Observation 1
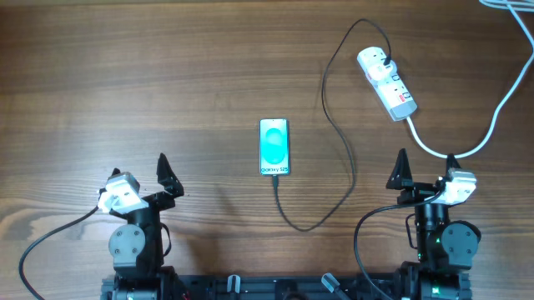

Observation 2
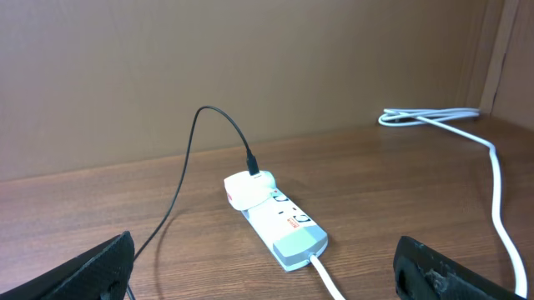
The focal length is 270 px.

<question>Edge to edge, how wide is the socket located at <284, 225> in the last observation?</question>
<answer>6.5 cm</answer>
